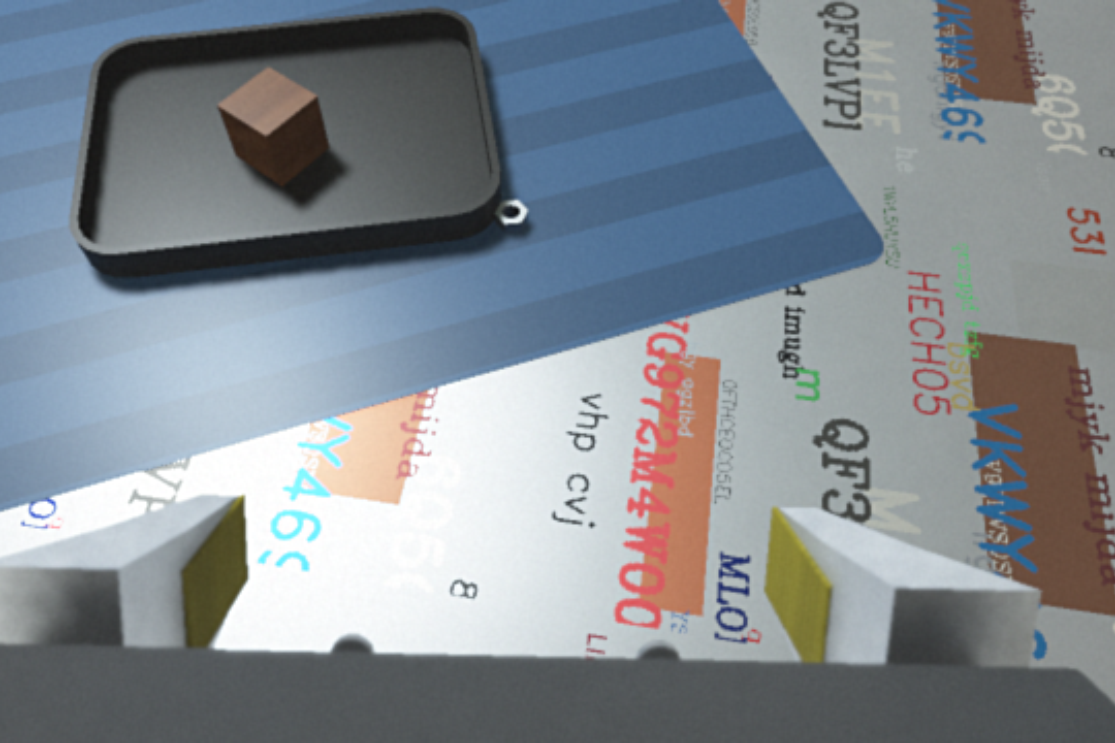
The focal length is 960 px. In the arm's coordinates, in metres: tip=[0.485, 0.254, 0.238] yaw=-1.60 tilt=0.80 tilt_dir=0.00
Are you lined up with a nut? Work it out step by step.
Nut: pixel (511, 223)
Spot straight below the gripper: below the image
Offset right in the image ≈ -0.008 m
Offset up in the image ≈ 0.218 m
Image right, in the arm's axes = (cos(yaw), sin(yaw)) = (cos(-1.60), sin(-1.60)) = (-0.029, -1.000)
Image up, in the arm's axes = (-sin(yaw), cos(yaw)) = (1.000, -0.029)
Move = offset right × image right + offset up × image up = -0.008 × (-0.029, -1.000) + 0.218 × (1.000, -0.029) = (0.218, 0.002) m
Goal = tip + move = (0.485, 0.254) + (0.218, 0.002) = (0.703, 0.256) m
Length of the move = √(0.218² + 0.002²) = 0.218 m
Lined up (within 0.02 m)? 0.218 ≥ 0.02, so no
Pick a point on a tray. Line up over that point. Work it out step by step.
Tray: pixel (343, 201)
Spot straight below the gripper: below the image
Offset right in the image ≈ -0.084 m
Offset up in the image ≈ 0.235 m
Image right, in the arm's axes = (cos(yaw), sin(yaw)) = (cos(-1.60), sin(-1.60)) = (-0.029, -1.000)
Image up, in the arm's axes = (-sin(yaw), cos(yaw)) = (1.000, -0.029)
Move = offset right × image right + offset up × image up = -0.084 × (-0.029, -1.000) + 0.235 × (1.000, -0.029) = (0.237, 0.077) m
Goal = tip + move = (0.485, 0.254) + (0.237, 0.077) = (0.722, 0.331) m
Length of the move = √(0.237² + 0.077²) = 0.249 m
Already lined up (within 0.02 m)? 0.249 ≥ 0.02, so no
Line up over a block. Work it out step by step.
Block: pixel (275, 124)
Spot straight below the gripper: below the image
Offset right in the image ≈ -0.110 m
Offset up in the image ≈ 0.250 m
Image right, in the arm's axes = (cos(yaw), sin(yaw)) = (cos(-1.60), sin(-1.60)) = (-0.029, -1.000)
Image up, in the arm's axes = (-sin(yaw), cos(yaw)) = (1.000, -0.029)
Move = offset right × image right + offset up × image up = -0.110 × (-0.029, -1.000) + 0.250 × (1.000, -0.029) = (0.253, 0.103) m
Goal = tip + move = (0.485, 0.254) + (0.253, 0.103) = (0.738, 0.357) m
Length of the move = √(0.253² + 0.103²) = 0.273 m
Already lined up (within 0.02 m)? 0.273 ≥ 0.02, so no
